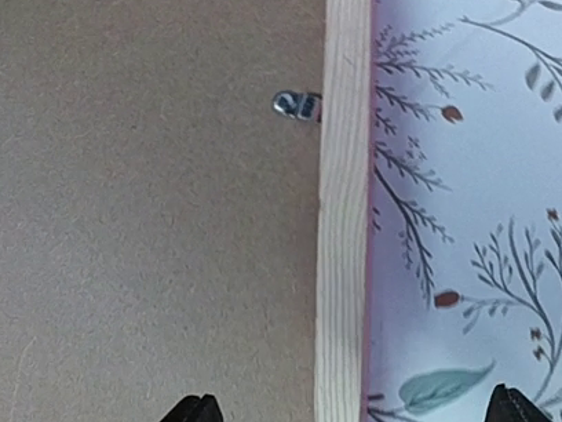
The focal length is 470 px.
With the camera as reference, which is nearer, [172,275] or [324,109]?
[324,109]

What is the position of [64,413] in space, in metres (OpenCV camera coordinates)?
(-0.095, 0.087, 0.176)

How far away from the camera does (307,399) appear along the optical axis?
149mm

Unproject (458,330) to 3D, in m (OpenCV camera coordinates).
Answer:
(0.057, 0.040, 0.143)

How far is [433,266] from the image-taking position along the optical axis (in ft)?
0.479

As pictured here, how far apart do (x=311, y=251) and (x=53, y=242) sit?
10.9 centimetres

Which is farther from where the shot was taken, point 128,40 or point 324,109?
point 128,40

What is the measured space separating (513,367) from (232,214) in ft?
0.353

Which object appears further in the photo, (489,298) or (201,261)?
(201,261)

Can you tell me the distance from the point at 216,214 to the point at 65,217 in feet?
0.225

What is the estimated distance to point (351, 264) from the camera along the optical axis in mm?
137

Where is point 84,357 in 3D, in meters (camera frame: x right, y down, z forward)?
(-0.080, 0.059, 0.173)

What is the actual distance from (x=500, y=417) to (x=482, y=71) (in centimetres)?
11.1

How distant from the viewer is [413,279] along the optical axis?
0.148 m

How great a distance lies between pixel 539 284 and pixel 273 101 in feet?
0.354

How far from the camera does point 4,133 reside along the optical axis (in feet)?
0.629

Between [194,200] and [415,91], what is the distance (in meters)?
0.084

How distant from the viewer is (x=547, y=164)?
0.136 metres

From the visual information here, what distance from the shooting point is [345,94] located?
0.454 ft

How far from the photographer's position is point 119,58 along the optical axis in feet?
0.573

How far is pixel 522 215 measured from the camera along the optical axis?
5.43 inches
